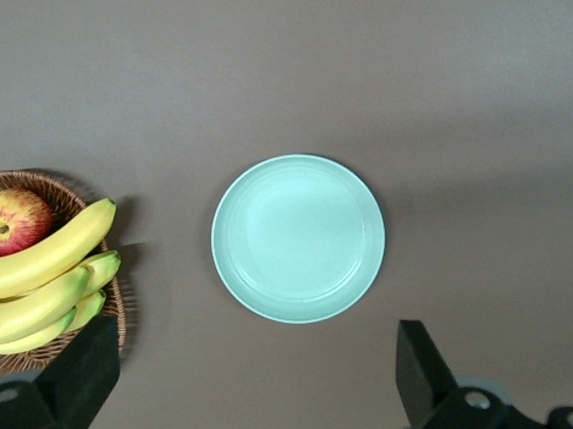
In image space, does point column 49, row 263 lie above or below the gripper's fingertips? above
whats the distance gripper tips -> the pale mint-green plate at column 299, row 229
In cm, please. 39.9 cm
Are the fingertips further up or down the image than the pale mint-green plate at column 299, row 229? down
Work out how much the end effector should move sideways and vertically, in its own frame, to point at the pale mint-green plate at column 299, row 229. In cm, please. 2.3 cm right, then 4.5 cm down
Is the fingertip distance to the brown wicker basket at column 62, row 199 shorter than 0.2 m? no
